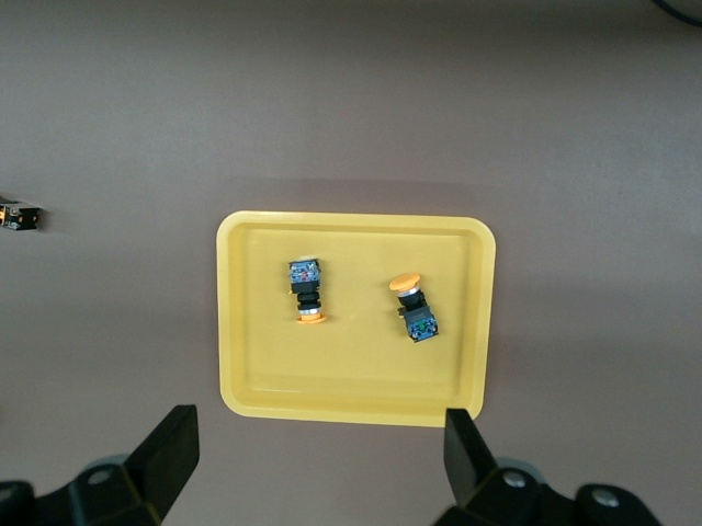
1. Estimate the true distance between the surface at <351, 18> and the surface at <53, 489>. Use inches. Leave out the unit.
30.0
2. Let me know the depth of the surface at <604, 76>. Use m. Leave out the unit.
0.488
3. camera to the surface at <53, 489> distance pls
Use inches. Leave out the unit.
24.1
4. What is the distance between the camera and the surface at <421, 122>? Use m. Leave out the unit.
0.508
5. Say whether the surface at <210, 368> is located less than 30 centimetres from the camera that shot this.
No
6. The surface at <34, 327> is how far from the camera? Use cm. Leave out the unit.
57.7
